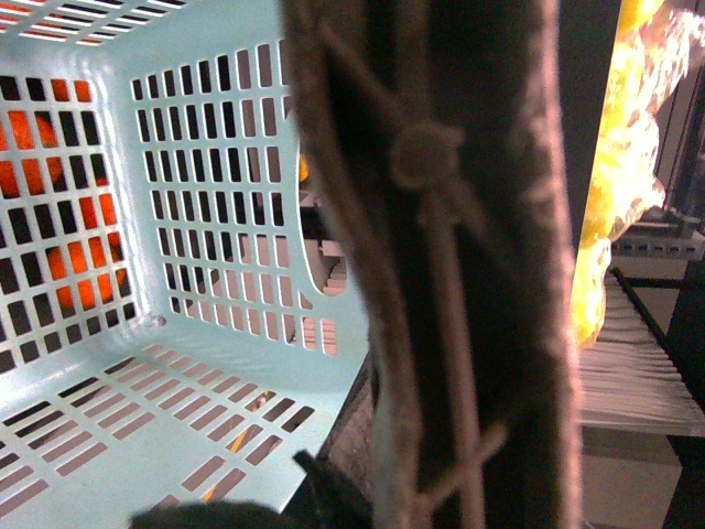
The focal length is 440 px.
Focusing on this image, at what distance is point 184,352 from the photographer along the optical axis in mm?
330

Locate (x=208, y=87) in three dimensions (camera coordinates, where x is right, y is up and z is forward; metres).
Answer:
(-0.095, 0.121, 0.290)

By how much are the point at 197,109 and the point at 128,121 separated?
6.4 centimetres

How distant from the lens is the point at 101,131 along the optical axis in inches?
12.13

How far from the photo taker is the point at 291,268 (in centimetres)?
28.6

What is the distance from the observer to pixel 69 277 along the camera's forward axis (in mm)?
305

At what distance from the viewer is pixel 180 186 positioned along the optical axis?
31.3 centimetres

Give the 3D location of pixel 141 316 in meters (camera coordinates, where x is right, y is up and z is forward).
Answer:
(-0.171, -0.037, 0.355)

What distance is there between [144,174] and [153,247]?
5.7 centimetres

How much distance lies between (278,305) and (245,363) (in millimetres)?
48

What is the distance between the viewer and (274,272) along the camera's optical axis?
299mm

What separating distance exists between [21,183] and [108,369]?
0.138 metres

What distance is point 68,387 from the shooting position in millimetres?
302

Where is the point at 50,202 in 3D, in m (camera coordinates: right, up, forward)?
(-0.197, 0.045, 0.284)

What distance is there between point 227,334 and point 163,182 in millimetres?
121

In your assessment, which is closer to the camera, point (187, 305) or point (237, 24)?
point (237, 24)

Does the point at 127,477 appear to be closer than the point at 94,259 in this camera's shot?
Yes

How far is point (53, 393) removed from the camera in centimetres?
29.4

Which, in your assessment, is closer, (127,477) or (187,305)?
(127,477)

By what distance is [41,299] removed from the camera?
0.947 feet

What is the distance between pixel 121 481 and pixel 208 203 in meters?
0.177
